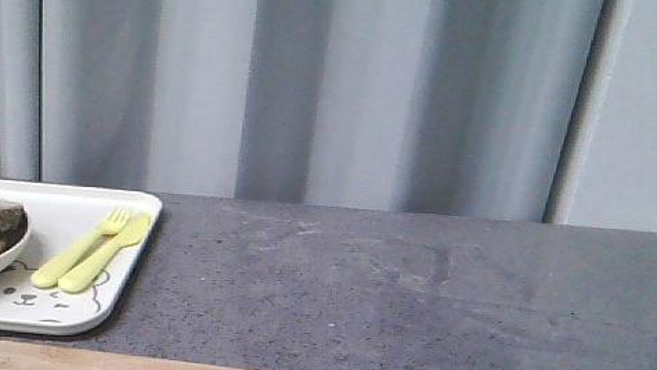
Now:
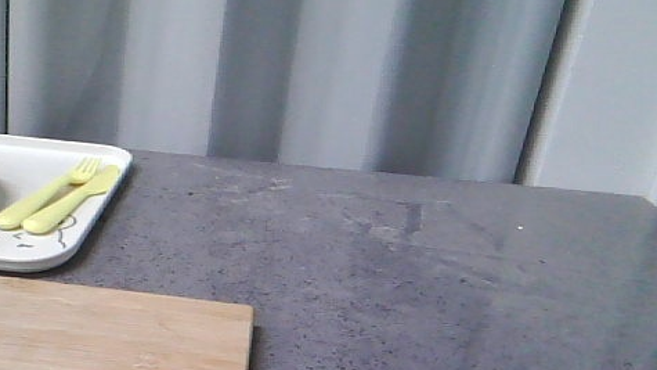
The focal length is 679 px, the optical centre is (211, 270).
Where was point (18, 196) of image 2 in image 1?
[54, 250]
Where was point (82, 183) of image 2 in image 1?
[114, 234]
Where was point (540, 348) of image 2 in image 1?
out of view
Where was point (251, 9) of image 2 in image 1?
[277, 55]
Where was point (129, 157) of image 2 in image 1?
[159, 204]
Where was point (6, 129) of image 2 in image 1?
[39, 175]
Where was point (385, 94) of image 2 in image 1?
[412, 136]
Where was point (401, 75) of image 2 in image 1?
[428, 117]
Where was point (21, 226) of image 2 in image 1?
[57, 284]
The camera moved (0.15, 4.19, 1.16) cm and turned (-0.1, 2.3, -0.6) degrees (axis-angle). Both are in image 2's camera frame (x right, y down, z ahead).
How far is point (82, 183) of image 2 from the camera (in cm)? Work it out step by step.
In image 1: (114, 234)
Lens distortion: small
Corrected for the turn = (114, 234) rotated by (0.1, -2.3, 0.6) degrees = (86, 231)
Disparity in y = 231 − 183 = 48 px
Pixels from centre = 231 − 270 = -39 px
Depth = (focal length × move down − pixels from centre × move ahead) ÷ disparity = (679 × 4.19 − (-39) × 1.16) ÷ 48 = (2845.01 − (-45.24)) ÷ 48 = 2890.25 ÷ 48 = 60.2 cm
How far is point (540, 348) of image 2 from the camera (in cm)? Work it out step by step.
In image 1: out of view, so can't triangulate
Estimated depth ≈ 42.0 cm
